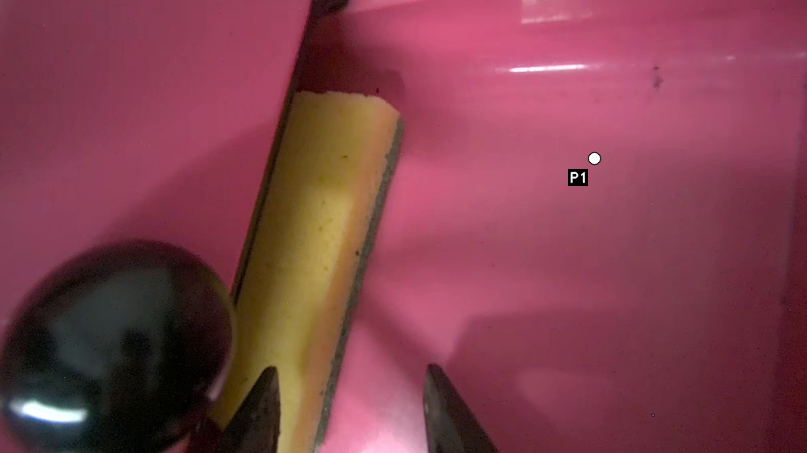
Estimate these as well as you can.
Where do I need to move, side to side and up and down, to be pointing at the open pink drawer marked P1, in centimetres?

right by 6.8 cm and up by 5.2 cm

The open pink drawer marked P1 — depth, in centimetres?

9.7 cm

